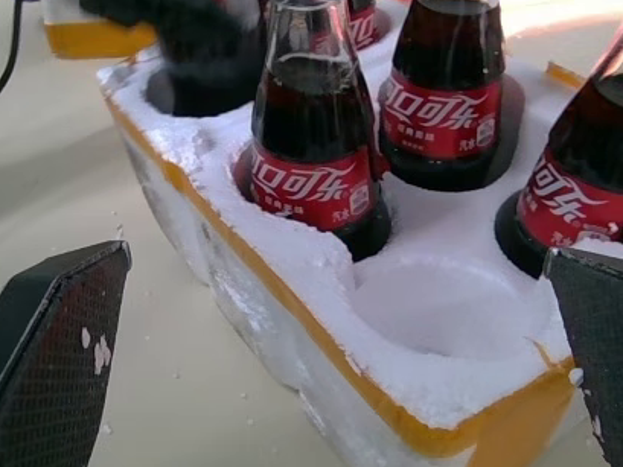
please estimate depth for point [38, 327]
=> Estimated at 65 mm.
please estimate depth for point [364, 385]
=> Estimated at 176 mm.
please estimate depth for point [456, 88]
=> Estimated at 240 mm.
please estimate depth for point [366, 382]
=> Estimated at 174 mm.
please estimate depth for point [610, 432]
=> Estimated at 87 mm.
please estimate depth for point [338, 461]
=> Estimated at 259 mm.
